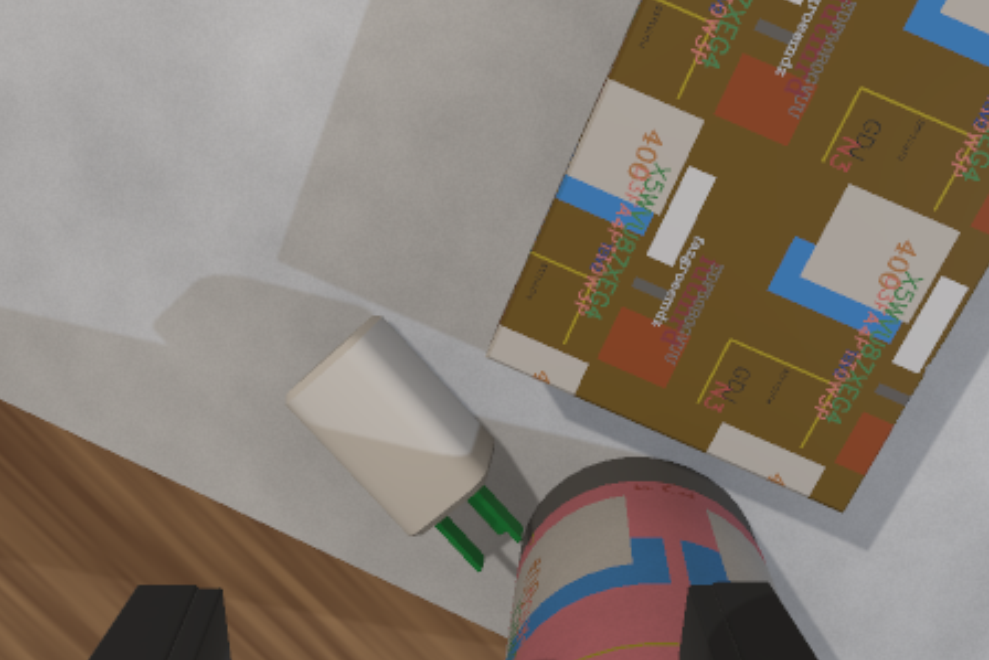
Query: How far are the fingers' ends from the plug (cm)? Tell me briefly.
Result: 11 centimetres from the fingertips.
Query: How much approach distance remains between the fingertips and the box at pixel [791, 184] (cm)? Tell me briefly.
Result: 9 centimetres forward.
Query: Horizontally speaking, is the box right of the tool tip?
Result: yep
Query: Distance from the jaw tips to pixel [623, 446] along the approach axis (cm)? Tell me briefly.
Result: Still 12 centimetres.
